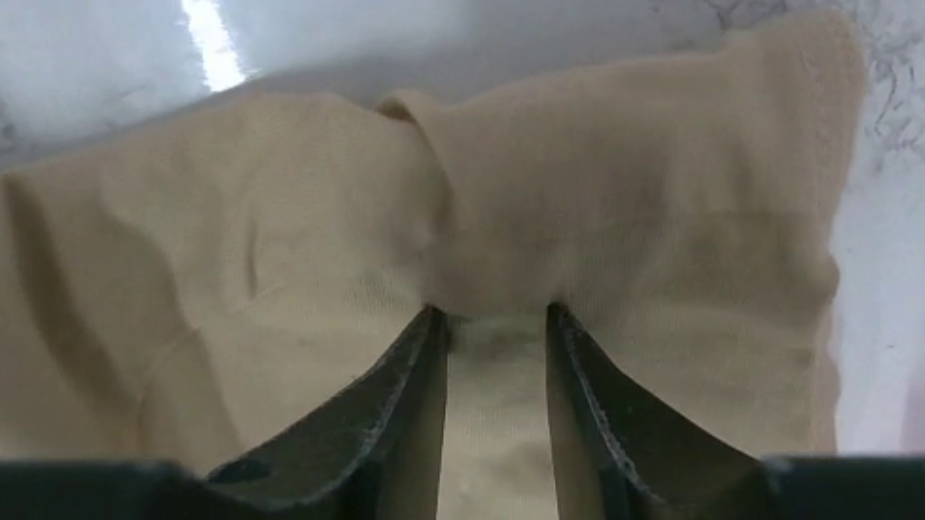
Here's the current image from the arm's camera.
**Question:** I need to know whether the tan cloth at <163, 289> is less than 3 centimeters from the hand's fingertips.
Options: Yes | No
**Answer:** No

